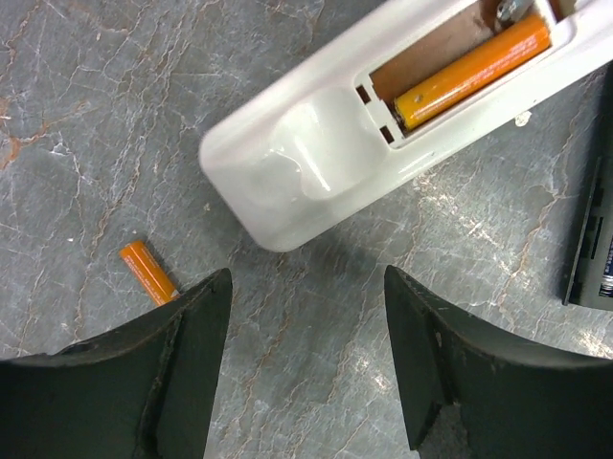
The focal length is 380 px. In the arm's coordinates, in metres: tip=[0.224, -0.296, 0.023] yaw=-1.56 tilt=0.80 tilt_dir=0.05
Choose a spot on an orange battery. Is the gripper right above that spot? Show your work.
Orange battery: at (524, 38)
Spot straight below the gripper: (307, 273)
Gap right in the picture ≈ 0.071 m
Gap up in the picture ≈ 0.082 m
Picture right, in the arm's axes = (cos(yaw), sin(yaw)) = (cos(-1.56), sin(-1.56)) = (0.011, -1.000)
Picture up, in the arm's axes = (-sin(yaw), cos(yaw)) = (1.000, 0.011)
Move = gap right × picture right + gap up × picture up = 0.071 × (0.011, -1.000) + 0.082 × (1.000, 0.011) = (0.083, -0.070) m
Target = tip + move = (0.224, -0.296) + (0.083, -0.070) = (0.307, -0.366) m
Length of the move = √(0.083² + (-0.070)²) = 0.109 m
Lined up (within 0.02 m)? 0.109 ≥ 0.02, so no
